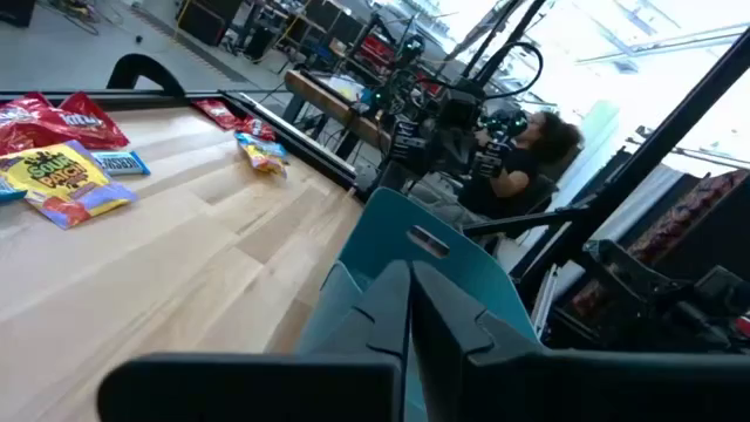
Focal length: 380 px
If an object sitting exactly at the photo's centre swapped places with the glossy red candy packet at [40, 124], which way would the glossy red candy packet at [40, 124] move, left or right?
Answer: right
When the gripper slides sideways to push the glossy red candy packet at [40, 124], which side of the gripper leads, left or right, from the camera's view?
Answer: left
Sliding the yellow packet at [74, 194] straight sideways out of the frame, which way is the longer trip, left or right?
Answer: right
For a person standing where the camera is and facing the same way, which hand, left or right, is farther from the yellow packet at [74, 194]?
Answer: right
